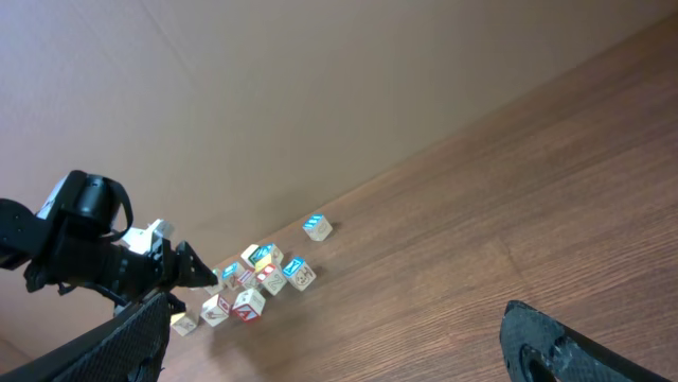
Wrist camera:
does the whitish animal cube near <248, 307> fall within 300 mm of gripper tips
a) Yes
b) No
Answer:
b) No
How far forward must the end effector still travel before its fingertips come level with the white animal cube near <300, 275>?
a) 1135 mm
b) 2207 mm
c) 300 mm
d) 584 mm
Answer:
c) 300 mm
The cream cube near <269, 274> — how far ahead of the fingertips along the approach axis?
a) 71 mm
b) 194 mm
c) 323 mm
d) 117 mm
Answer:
c) 323 mm
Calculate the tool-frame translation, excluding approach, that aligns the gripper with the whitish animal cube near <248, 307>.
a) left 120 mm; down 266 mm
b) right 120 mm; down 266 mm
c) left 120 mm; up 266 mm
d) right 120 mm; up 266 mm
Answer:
a) left 120 mm; down 266 mm
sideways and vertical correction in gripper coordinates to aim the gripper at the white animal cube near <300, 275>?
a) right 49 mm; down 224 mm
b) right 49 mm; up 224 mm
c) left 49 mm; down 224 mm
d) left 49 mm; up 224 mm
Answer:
c) left 49 mm; down 224 mm
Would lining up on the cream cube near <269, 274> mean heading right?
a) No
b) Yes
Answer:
a) No
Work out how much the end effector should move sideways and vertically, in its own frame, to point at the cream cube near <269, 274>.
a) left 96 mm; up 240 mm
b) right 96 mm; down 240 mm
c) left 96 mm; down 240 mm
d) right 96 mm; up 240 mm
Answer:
c) left 96 mm; down 240 mm
